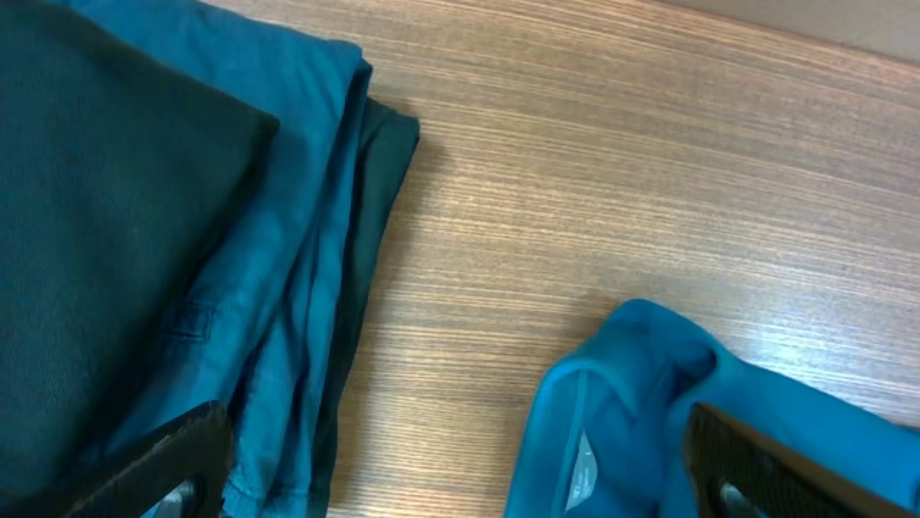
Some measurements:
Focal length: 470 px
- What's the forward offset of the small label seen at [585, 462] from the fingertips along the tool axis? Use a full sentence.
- Counting only the direction the gripper points, the small label seen at [585, 462] is ahead of the jaw tips by 0.121 meters.
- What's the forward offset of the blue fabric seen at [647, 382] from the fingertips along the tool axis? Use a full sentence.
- Counting only the direction the gripper points, the blue fabric seen at [647, 382] is ahead of the jaw tips by 0.137 meters.
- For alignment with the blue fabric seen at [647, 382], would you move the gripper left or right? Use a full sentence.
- With the gripper as reference, the blue fabric seen at [647, 382] sits to the right.
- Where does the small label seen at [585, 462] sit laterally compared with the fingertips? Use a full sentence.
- For the fingers to line up with the small label seen at [585, 462], the hand should shift 0.073 meters right.
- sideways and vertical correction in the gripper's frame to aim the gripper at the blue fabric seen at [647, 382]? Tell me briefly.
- Move 0.107 meters right and 0.106 meters down.
